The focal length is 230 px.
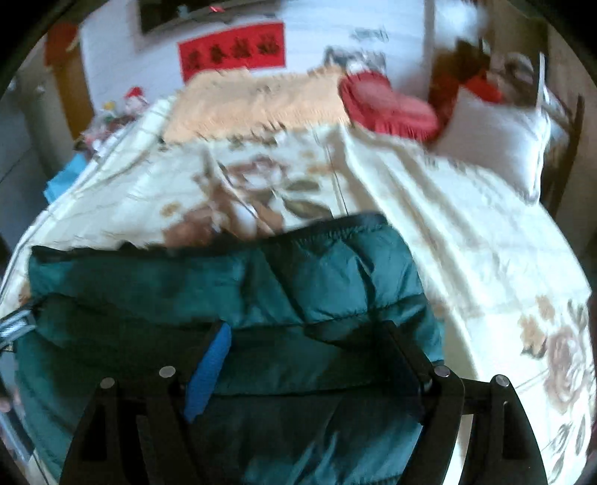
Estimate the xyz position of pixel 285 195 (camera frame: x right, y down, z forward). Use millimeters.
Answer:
(-21, -96, 307)

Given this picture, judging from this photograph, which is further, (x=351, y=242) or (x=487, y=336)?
(x=487, y=336)

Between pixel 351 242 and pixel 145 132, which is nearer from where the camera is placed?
pixel 351 242

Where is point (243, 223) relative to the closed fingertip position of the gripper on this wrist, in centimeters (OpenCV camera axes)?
(-6.6, -8.4, 12.4)

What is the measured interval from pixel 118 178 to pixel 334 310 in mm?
648

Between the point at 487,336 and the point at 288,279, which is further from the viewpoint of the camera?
the point at 487,336

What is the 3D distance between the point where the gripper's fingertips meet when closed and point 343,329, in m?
0.029

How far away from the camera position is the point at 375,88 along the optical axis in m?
0.626

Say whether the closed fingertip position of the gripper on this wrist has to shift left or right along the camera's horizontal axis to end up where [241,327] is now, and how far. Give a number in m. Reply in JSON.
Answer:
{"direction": "left", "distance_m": 0.032}

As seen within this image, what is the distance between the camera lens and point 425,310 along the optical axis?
110 millimetres

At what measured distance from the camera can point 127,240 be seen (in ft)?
0.893

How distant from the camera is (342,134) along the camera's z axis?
21.58 inches

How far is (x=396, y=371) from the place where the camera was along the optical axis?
8.2 centimetres

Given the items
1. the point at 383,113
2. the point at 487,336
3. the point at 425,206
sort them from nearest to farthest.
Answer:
1. the point at 487,336
2. the point at 425,206
3. the point at 383,113

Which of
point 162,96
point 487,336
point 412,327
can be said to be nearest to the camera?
point 412,327

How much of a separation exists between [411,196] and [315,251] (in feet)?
0.826

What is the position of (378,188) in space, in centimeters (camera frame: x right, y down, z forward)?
(11.0, -10.9, 30.3)

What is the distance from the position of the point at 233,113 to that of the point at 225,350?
2.498 ft

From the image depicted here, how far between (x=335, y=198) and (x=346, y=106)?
52.9 centimetres

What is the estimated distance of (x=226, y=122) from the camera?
2.035 feet

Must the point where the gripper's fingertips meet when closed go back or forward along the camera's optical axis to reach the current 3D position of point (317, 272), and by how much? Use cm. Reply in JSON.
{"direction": "back", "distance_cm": 1.9}

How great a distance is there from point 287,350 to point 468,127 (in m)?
0.790

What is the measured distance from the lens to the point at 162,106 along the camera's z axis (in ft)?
2.052

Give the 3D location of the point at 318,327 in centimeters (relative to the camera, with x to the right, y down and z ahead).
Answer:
(0.9, 3.1, 11.1)

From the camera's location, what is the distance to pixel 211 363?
0.084 m

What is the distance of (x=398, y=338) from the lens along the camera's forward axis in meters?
0.090

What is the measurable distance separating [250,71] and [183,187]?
78.8 centimetres
